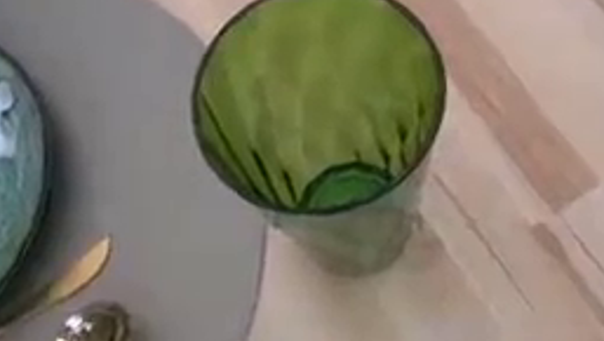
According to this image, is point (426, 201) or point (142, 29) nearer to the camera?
point (426, 201)

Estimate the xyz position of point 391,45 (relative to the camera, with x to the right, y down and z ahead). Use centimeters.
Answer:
(3.5, -4.7, 30.2)

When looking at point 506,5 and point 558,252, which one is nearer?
point 558,252

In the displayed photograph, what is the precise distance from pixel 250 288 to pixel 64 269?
0.359ft

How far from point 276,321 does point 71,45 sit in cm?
22.0

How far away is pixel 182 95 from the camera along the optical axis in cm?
46.6

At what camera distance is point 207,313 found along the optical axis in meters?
0.416

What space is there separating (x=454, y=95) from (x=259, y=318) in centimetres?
16.8

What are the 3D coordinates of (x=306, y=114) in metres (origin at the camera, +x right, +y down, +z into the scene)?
(0.002, -0.025, 0.363)

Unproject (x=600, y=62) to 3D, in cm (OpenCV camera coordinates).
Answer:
(16.8, -6.0, 43.6)

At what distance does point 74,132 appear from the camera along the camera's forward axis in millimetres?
467

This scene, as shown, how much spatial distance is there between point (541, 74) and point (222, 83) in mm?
222

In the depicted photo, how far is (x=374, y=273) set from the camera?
41.0 centimetres

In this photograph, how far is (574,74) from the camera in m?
0.436

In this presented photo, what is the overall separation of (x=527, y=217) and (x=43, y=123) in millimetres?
277

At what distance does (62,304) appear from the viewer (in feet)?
1.405

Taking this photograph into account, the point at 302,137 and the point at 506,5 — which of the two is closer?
the point at 302,137

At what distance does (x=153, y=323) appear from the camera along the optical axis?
16.45 inches

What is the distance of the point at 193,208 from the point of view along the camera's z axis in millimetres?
439

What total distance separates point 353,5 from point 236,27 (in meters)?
0.045

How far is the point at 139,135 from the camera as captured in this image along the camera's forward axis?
0.460 meters
